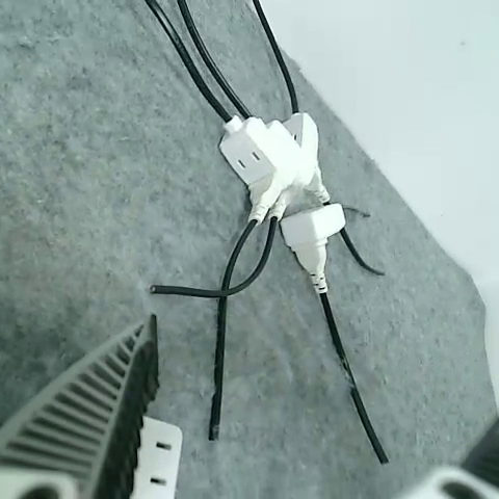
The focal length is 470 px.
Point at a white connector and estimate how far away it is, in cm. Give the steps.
Position in the image: (273, 156)
Edges: (265, 124), (282, 215)
Apparent size = √((282 - 265)² + (215 - 124)²) = 93 px
Physical size ≈ 6.1 cm
Distance from the camera = focal length · physical size / apparent size = 470 · 6.1 / 93 = 30.8 cm
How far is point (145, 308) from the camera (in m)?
0.218
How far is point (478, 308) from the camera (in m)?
0.720
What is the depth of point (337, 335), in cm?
34.4
